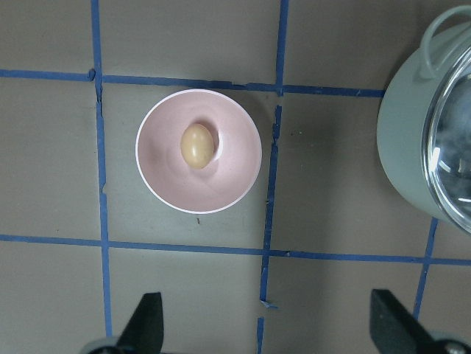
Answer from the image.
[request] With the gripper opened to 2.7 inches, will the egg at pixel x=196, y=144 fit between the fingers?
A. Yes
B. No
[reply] A. Yes
